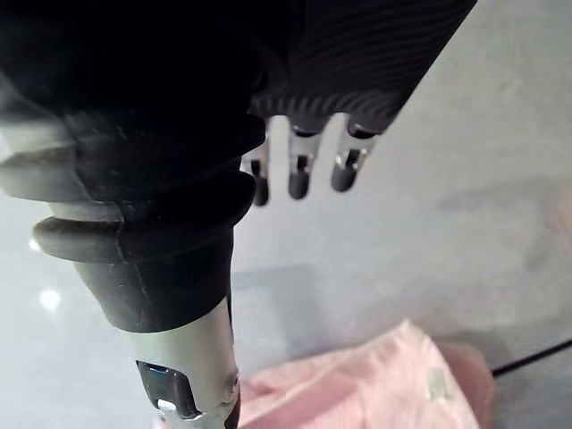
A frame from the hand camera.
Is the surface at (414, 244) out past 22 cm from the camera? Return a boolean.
True

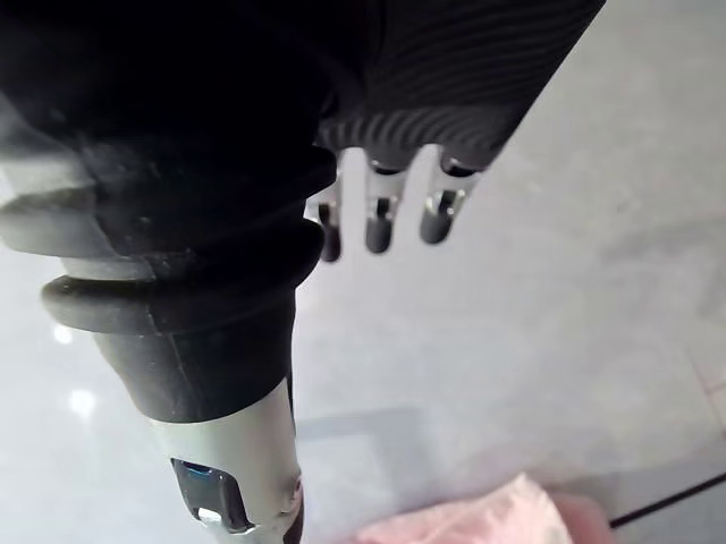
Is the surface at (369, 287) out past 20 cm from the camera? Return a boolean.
True

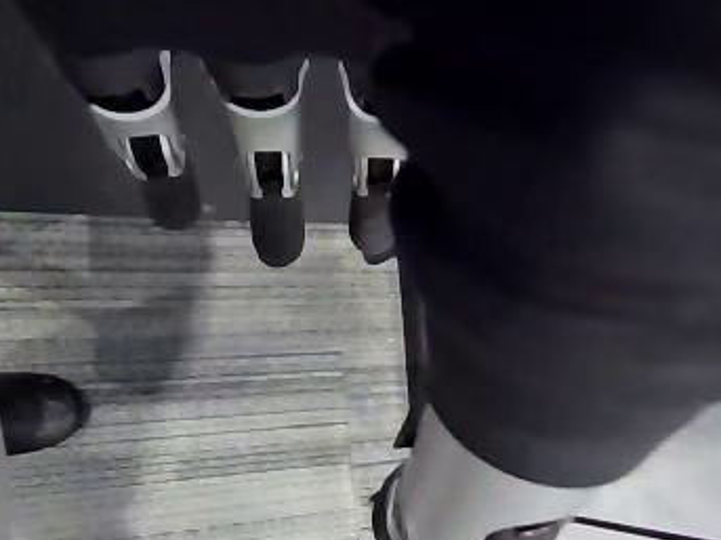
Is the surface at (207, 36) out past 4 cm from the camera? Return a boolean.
True

